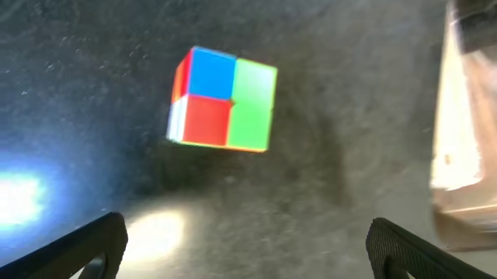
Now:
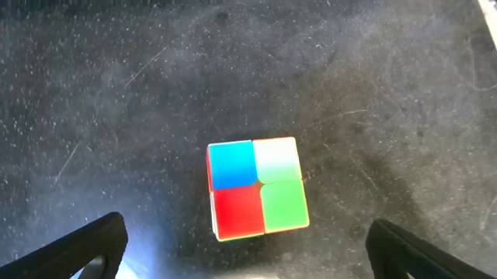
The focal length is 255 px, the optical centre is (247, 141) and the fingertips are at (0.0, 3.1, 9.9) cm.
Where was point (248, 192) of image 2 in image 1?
[220, 106]
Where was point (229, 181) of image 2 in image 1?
[205, 90]
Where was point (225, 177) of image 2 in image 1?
[202, 85]
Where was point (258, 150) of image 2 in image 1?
[239, 70]
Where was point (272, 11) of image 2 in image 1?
out of view
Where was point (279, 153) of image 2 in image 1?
[258, 80]
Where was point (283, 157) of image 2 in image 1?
[261, 85]
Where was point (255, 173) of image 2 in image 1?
[230, 90]
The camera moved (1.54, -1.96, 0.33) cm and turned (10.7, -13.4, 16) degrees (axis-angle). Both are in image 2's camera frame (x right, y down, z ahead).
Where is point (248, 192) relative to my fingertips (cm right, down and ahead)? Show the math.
In image 1: (220, 106)
Lens distortion: small
Without the rotation = (220, 106) rotated by (-10.7, 13.4, -16) degrees = (277, 154)
Shift in y = 154 − 192 = -38 px
Pixels from centre = 154 − 141 = 13 px
Depth = (focal length × move down − pixels from centre × move ahead) ÷ shift = (255 × (-1.96) − 13 × 0.33) ÷ (-38) = (-499.8 − 4.29) ÷ (-38) = -504.09 ÷ (-38) = 13.3 cm
Right of the camera = (x − centre x) × depth ÷ focal length = (248 − 247) × 13.3 ÷ 255 = 0.1 cm
Down from the camera = (y − centre y) × depth ÷ focal length = (192 − 141) × 13.3 ÷ 255 = 2.7 cm
Offset = (right, down, depth) − fingertips = (0.1, 2.7, 13.3) − (0.0, 3.1, 9.9) = (0.1, -0.4, 3.4) cm
If I closed now, would that point be between the fingertips? no
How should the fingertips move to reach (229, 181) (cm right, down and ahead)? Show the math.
In image 1: (205, 90)
Lens distortion: small
Without the rotation = (205, 90) rotated by (-10.7, 13.4, -16) degrees = (259, 143)
Shift in y = 143 − 181 = -38 px
Pixels from centre = 143 − 141 = 2 px
Depth = (focal length × move down − pixels from centre × move ahead) ÷ shift = (255 × (-1.96) − 2 × 0.33) ÷ (-38) = (-499.8 − 0.66) ÷ (-38) = -500.46 ÷ (-38) = 13.2 cm
Right of the camera = (x − centre x) × depth ÷ focal length = (229 − 247) × 13.2 ÷ 255 = -0.9 cm
Down from the camera = (y − centre y) × depth ÷ focal length = (181 − 141) × 13.2 ÷ 255 = 2.1 cm
Offset = (right, down, depth) − fingertips = (-0.9, 2.1, 13.2) − (0.0, 3.1, 9.9) = (-0.9, -1.0, 3.3) cm
If I closed now, would that point be between the fingertips? no
